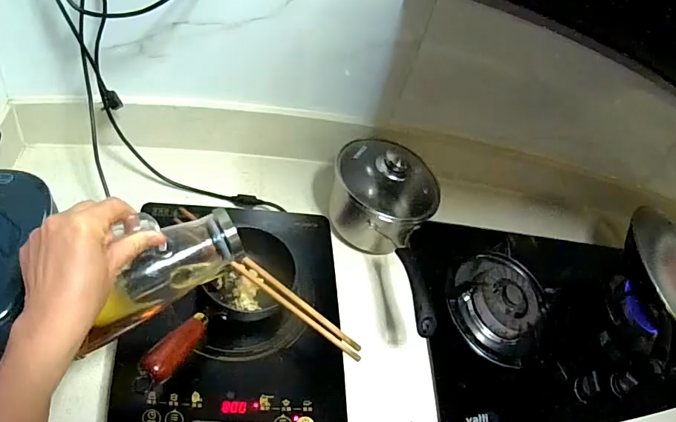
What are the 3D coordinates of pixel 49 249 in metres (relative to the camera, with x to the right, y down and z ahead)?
(-0.208, 0.024, 0.283)

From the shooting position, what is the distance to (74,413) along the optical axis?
448 mm

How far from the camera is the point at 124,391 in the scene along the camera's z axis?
0.442 metres

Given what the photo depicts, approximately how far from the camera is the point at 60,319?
273 mm

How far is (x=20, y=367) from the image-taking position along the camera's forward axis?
251 mm

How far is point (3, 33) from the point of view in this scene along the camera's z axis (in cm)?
52.8

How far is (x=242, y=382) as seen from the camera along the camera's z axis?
0.492m

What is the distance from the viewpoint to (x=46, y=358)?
0.259 m

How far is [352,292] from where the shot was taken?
0.663 metres

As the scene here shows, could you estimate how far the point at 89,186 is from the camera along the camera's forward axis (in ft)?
2.131
